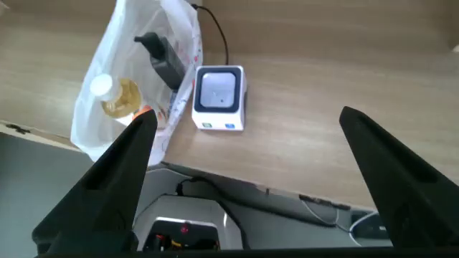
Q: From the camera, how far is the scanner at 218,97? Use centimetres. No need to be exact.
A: Depth: 44cm.
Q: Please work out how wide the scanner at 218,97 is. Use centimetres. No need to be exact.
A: 10cm wide.
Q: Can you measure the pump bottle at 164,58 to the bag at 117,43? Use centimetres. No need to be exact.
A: approx 9cm
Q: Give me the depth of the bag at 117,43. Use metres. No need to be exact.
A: The bag at 117,43 sits about 0.43m away.
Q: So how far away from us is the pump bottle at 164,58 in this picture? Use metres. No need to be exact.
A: I'd estimate 0.44m.
